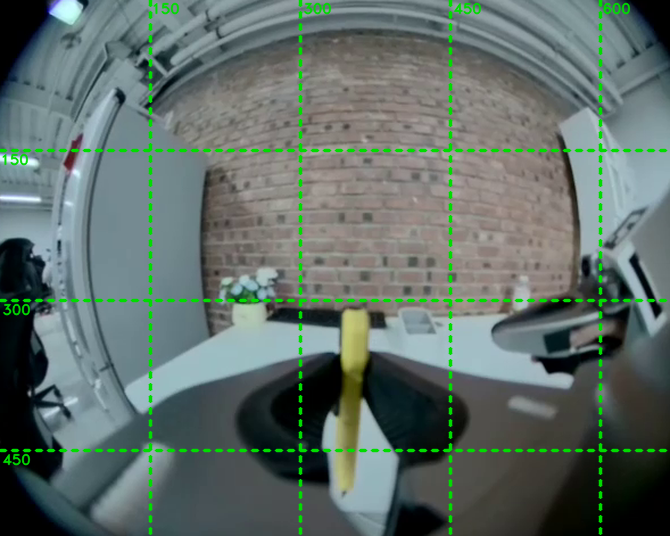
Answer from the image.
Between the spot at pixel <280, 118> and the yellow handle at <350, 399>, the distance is 100.2 centimeters.
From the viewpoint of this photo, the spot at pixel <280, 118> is 64.7 centimeters away.
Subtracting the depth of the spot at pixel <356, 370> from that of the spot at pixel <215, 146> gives 61.8 centimeters.
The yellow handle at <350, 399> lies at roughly 9.3 centimeters from the camera.
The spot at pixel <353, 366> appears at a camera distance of 8.8 centimeters.
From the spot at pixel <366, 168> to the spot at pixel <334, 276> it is 45.0 centimeters.
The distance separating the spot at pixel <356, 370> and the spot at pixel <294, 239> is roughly 65.0 centimeters.
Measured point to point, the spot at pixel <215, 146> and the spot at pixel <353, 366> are 114.3 centimeters apart.
